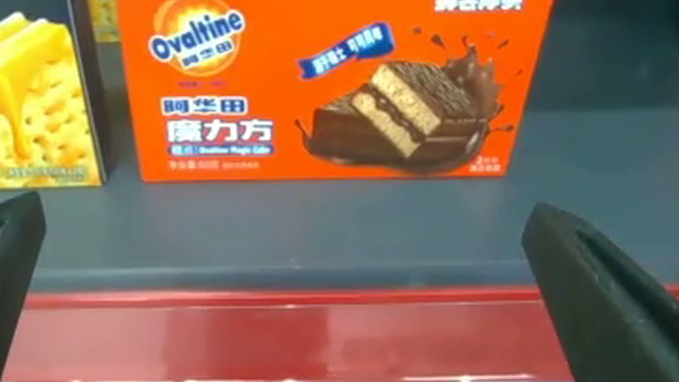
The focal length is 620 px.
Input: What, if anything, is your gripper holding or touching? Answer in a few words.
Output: Nothing at the moment.
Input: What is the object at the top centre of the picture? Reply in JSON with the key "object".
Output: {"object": "orange box of Ovaltine cake"}
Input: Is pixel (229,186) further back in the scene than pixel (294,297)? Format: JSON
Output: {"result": true}
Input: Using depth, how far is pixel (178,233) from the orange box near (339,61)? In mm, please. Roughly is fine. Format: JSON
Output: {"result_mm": 100}
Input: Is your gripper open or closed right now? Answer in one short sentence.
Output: Your question's answer is that my gripper is open.
